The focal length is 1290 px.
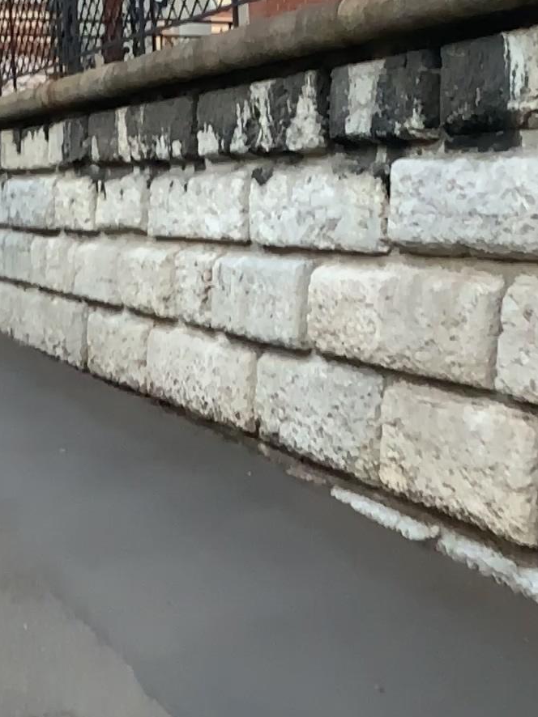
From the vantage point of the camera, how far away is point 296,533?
4.87 metres

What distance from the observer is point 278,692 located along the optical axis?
3496 millimetres

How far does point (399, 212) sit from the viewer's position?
4.83 m

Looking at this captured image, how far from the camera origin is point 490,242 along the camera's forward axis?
14.3 ft

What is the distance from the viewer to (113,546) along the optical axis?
4.70 metres

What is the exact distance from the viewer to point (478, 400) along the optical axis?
14.6ft

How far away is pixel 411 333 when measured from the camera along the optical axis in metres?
4.80

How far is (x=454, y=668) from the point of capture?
3.60 metres

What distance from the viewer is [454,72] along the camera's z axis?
452 centimetres
